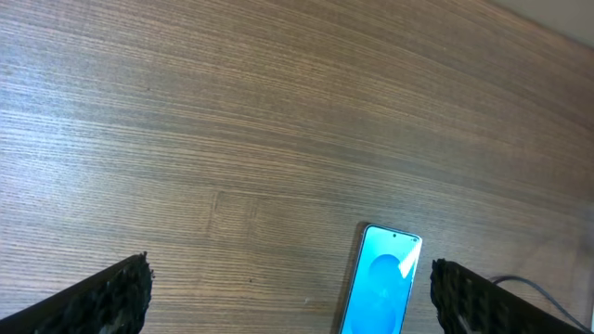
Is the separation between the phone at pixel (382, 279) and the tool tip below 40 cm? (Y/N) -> Y
